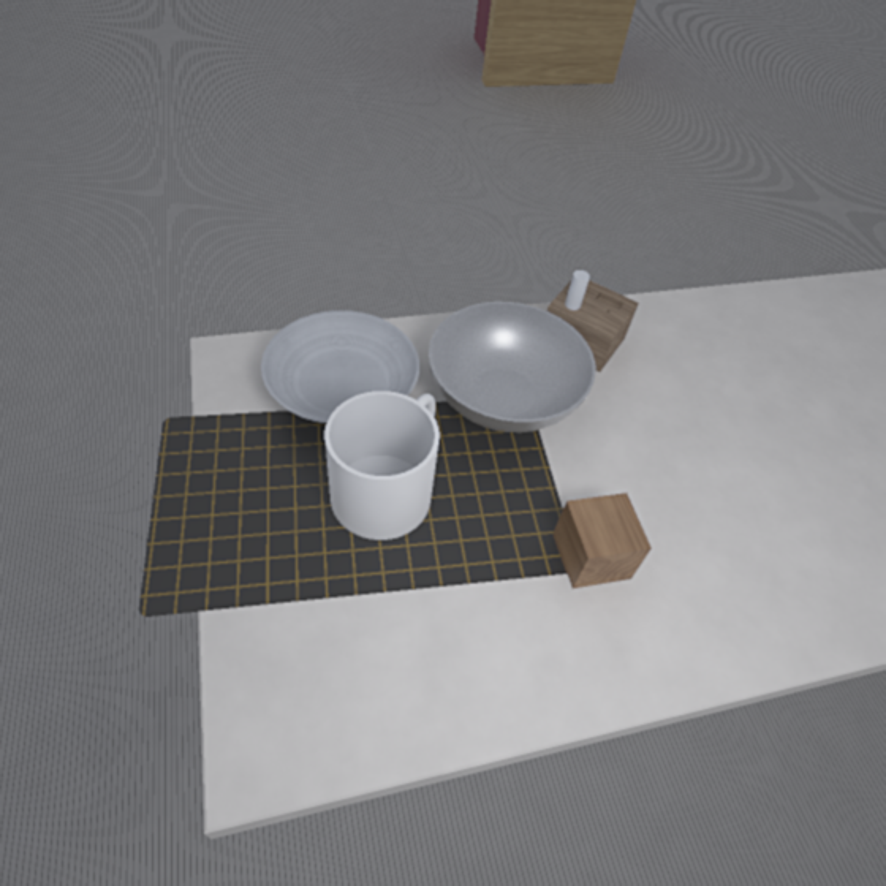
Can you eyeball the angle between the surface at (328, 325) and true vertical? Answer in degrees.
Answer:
44°
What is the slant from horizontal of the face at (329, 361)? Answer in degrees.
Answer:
1°
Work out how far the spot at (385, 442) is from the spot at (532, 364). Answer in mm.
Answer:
212mm
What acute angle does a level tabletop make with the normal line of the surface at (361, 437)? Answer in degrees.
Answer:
0°
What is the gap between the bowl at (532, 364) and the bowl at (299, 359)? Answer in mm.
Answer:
15mm
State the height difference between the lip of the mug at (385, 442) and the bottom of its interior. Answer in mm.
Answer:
91mm
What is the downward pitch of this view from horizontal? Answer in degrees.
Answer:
52°
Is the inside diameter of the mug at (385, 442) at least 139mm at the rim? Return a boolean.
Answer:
false
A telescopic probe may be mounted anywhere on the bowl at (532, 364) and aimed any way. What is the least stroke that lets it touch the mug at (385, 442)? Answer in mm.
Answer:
21mm
